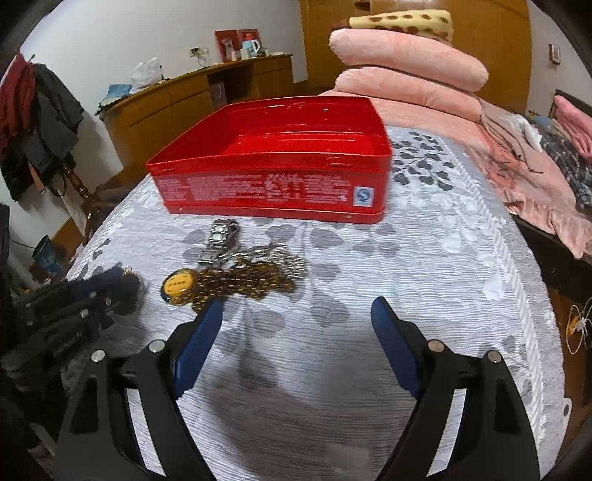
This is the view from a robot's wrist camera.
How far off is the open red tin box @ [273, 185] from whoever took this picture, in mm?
187
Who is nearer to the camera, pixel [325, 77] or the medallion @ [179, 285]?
medallion @ [179, 285]
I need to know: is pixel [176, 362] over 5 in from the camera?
No.
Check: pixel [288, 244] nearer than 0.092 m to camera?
No.
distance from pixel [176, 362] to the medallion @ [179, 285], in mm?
109
